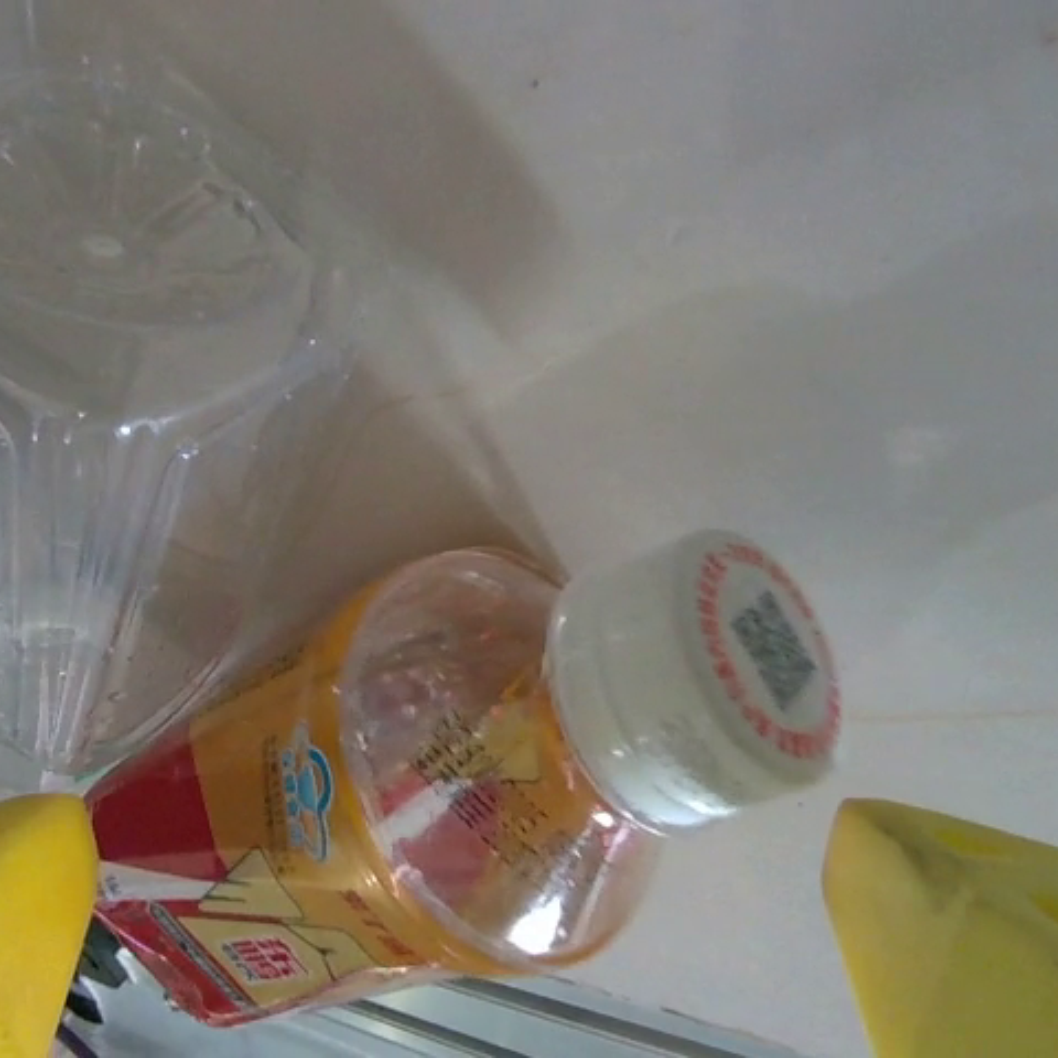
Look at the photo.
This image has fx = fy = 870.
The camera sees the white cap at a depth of 90 millimeters.
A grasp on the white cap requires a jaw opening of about 32 millimeters.
